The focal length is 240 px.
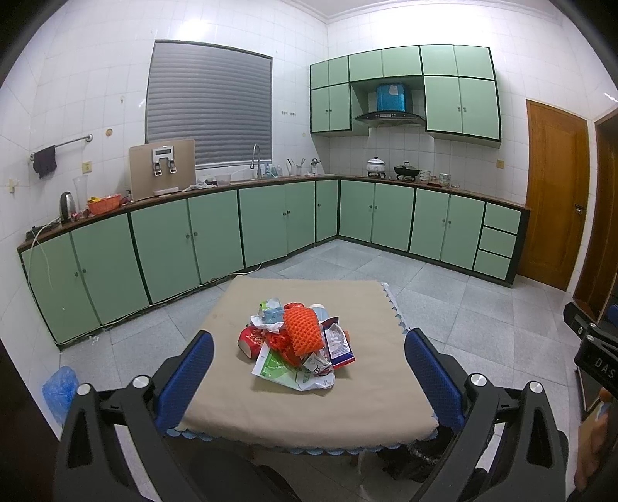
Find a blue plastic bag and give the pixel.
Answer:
(60, 386)

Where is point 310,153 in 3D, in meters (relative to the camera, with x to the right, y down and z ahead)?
(0.026, -1.449, 2.911)

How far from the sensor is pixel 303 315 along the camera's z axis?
48.4 cm

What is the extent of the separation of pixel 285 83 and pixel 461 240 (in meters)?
2.650

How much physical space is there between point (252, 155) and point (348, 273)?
157.7 cm

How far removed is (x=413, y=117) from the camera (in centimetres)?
189.3

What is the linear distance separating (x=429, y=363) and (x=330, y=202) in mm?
2676

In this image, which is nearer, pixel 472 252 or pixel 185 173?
pixel 185 173

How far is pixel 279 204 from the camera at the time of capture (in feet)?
6.874

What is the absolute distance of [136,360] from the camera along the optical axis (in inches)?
39.26

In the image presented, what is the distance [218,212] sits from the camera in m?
1.668

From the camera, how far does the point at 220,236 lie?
1740mm

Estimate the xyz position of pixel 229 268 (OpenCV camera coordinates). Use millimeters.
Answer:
(-658, 50, 1882)

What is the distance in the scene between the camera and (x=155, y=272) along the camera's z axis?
139.8 cm

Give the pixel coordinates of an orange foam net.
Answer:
(303,328)

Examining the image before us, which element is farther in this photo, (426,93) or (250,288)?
(426,93)

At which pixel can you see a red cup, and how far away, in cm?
(251, 342), 49.5 cm

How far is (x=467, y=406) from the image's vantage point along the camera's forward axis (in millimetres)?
64

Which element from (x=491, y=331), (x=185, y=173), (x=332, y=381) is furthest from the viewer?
(x=185, y=173)

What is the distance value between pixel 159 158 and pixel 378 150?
8.151 feet

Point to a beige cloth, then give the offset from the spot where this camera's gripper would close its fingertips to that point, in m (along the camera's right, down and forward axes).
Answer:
(232,386), offset (-0.157, 0.220, 0.290)
